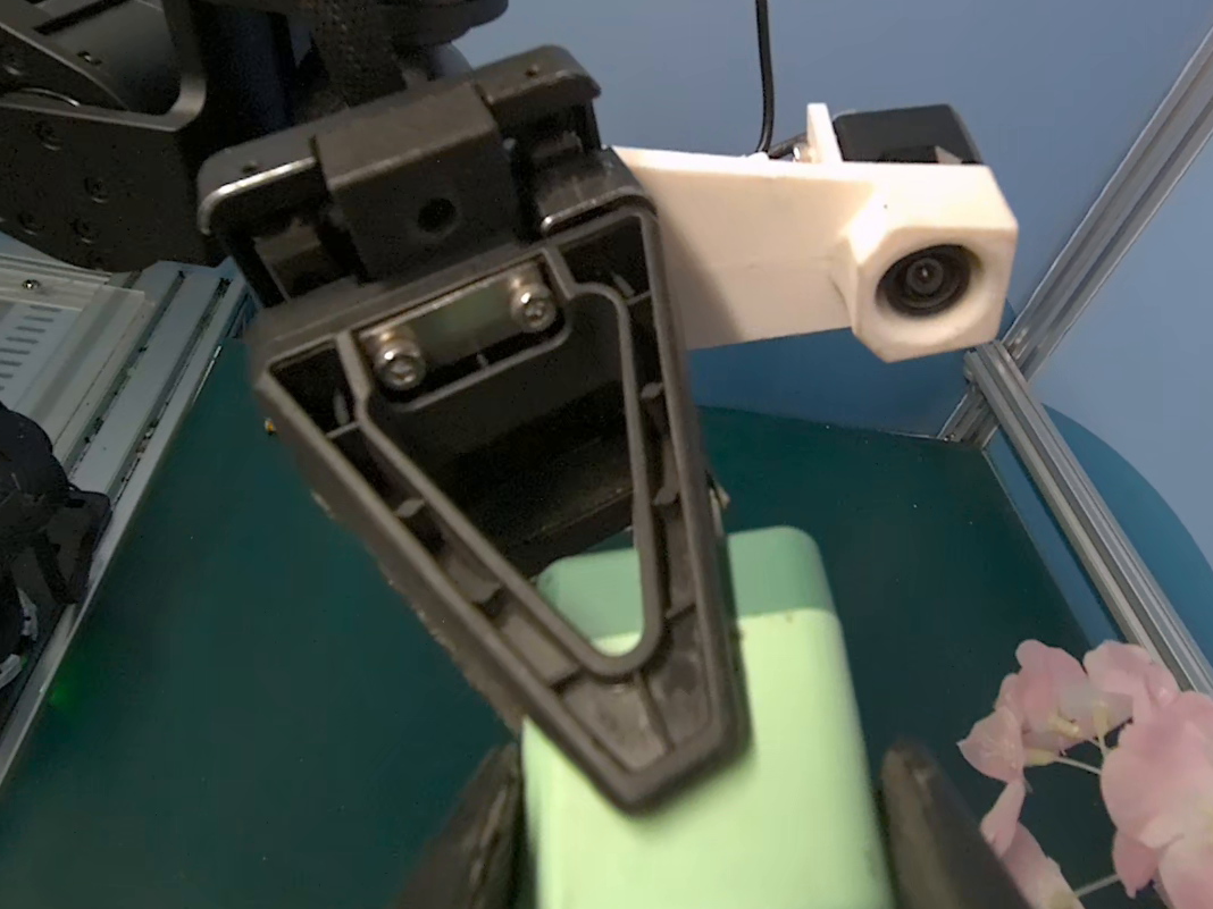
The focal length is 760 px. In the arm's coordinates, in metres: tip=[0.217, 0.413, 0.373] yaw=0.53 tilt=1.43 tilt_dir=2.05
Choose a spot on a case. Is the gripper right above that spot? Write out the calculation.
Case: pixel (699, 858)
Going straight down, the gripper lands at: (732, 806)
Error right in the image ≈ -0.007 m
Error up in the image ≈ -0.010 m
Image right, in the arm's axes = (cos(yaw), sin(yaw)) = (cos(0.53), sin(0.53)) = (0.863, 0.506)
Image up, in the arm's axes = (-sin(yaw), cos(yaw)) = (-0.506, 0.863)
Move = error right * image right + error up * image up = -0.007 * (0.863, 0.506) + (-0.010) * (-0.506, 0.863) = (-0.001, -0.012) m
Target = tip + move = (0.217, 0.413) + (-0.001, -0.012) = (0.216, 0.401) m
Distance to move = sqrt((-0.001)^2 + (-0.012)^2) = 0.012 m
Lined up (within 0.02 m)? 0.012 < 0.02, so yes
